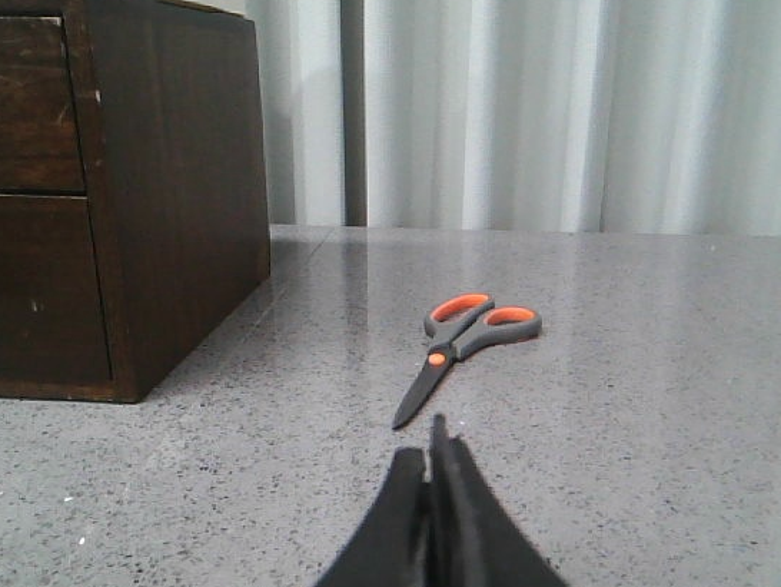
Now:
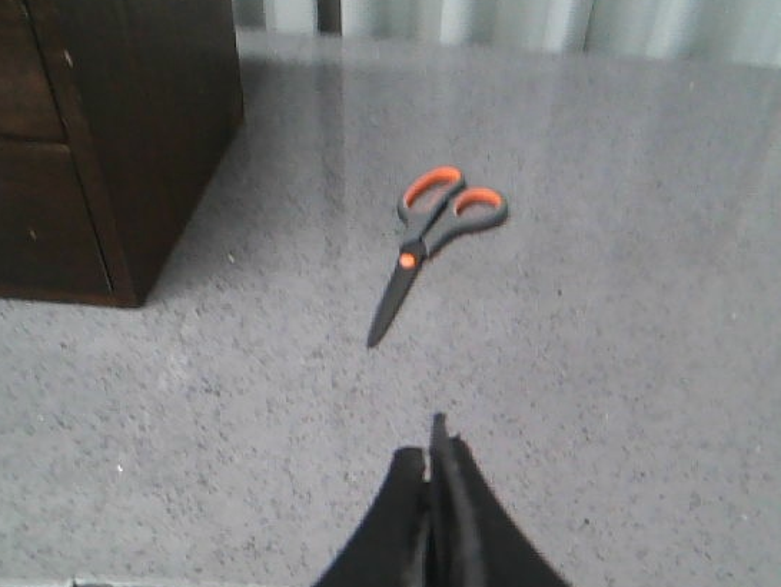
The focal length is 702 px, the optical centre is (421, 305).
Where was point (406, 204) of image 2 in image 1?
[434, 319]
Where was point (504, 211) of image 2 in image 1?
[538, 322]
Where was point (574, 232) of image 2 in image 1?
[617, 342]
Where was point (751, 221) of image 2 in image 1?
out of view
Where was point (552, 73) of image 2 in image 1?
[572, 244]
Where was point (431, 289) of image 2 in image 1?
[465, 384]
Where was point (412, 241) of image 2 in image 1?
[441, 345]
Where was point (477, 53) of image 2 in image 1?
[497, 234]
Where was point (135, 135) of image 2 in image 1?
[156, 213]
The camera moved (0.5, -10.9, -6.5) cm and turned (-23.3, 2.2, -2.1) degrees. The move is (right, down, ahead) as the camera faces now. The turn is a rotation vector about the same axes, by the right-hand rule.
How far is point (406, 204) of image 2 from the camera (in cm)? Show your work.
In image 1: (434, 319)
Lens distortion: small
Without the rotation = (434, 319) rotated by (23.3, -2.2, 2.1) degrees = (412, 19)
Shift in y = 19 − 204 = -185 px
Pixels from centre = 19 − 305 = -286 px
Depth = (focal length × move down − pixels from centre × move ahead) / shift = (702 × (-10.9) − (-286) × (-6.5)) / (-185) = (-7651.8 − 1859) / (-185) = -9510.8 / (-185) = 51.4 cm
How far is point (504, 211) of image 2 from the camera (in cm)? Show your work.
In image 1: (538, 322)
Lens distortion: small
Without the rotation = (538, 322) rotated by (23.3, -2.2, 2.1) degrees = (523, 28)
Shift in y = 28 − 211 = -183 px
Pixels from centre = 28 − 305 = -277 px
Depth = (focal length × move down − pixels from centre × move ahead) / shift = (702 × (-10.9) − (-277) × (-6.5)) / (-183) = (-7651.8 − 1800.5) / (-183) = -9452.3 / (-183) = 51.7 cm
